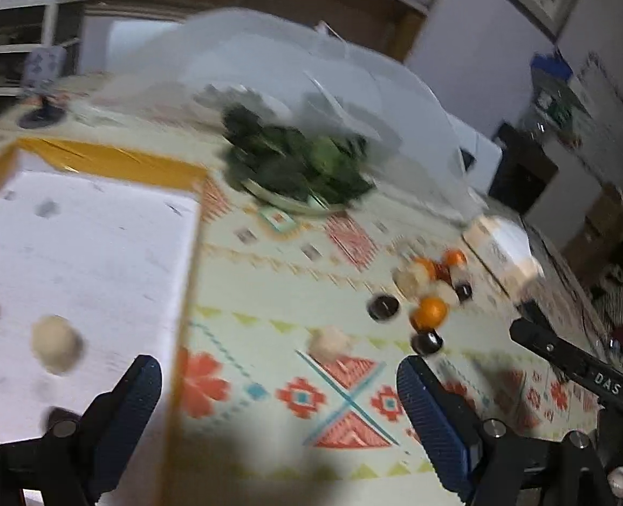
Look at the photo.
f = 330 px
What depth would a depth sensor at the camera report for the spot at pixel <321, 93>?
It's about 0.558 m away.
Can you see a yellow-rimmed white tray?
yes
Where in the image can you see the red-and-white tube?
No red-and-white tube in view, so I can't say.
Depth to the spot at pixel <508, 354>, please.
The depth is 0.365 m.
